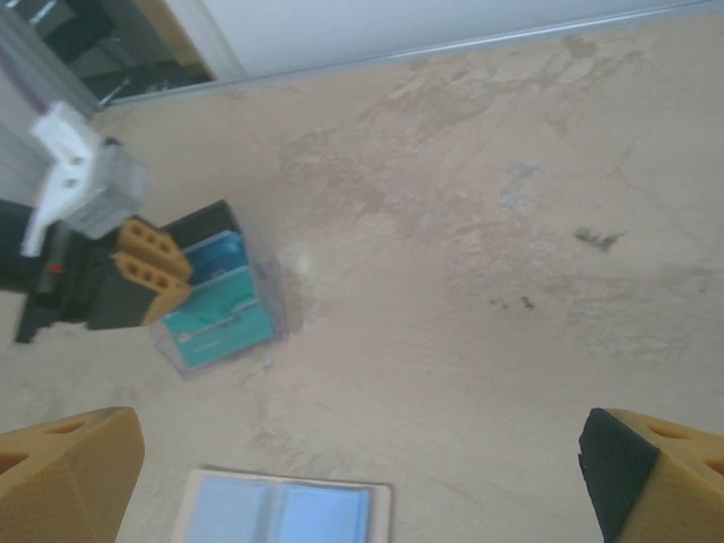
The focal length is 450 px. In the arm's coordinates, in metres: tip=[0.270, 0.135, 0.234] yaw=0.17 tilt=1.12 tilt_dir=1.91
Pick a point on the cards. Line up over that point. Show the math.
Cards: at (215, 311)
Where the gripper would land: (485, 533)
Error right in the picture ≈ -0.198 m
Error up in the picture ≈ 0.166 m
Picture right, in the arm's axes = (cos(yaw), sin(yaw)) = (cos(0.17), sin(0.17)) = (0.986, 0.169)
Picture up, in the arm's axes = (-sin(yaw), cos(yaw)) = (-0.169, 0.986)
Move = error right × picture right + error up × picture up = -0.198 × (0.986, 0.169) + 0.166 × (-0.169, 0.986) = (-0.223, 0.130) m
Goal = tip + move = (0.270, 0.135) + (-0.223, 0.130) = (0.047, 0.265) m
Length of the move = √((-0.223)² + 0.130²) = 0.258 m
Already lined up (within 0.02 m)? 0.258 ≥ 0.02, so no
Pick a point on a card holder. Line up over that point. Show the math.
Card holder: at (283, 515)
Where the gripper would land: (485, 533)
Error right in the picture ≈ -0.135 m
Error up in the picture ≈ 0.014 m
Picture right, in the arm's axes = (cos(yaw), sin(yaw)) = (cos(0.17), sin(0.17)) = (0.986, 0.169)
Picture up, in the arm's axes = (-sin(yaw), cos(yaw)) = (-0.169, 0.986)
Move = error right × picture right + error up × picture up = -0.135 × (0.986, 0.169) + 0.014 × (-0.169, 0.986) = (-0.135, -0.009) m
Goal = tip + move = (0.270, 0.135) + (-0.135, -0.009) = (0.135, 0.126) m
Length of the move = √((-0.135)² + (-0.009)²) = 0.135 m
Already lined up (within 0.02 m)? 0.135 ≥ 0.02, so no
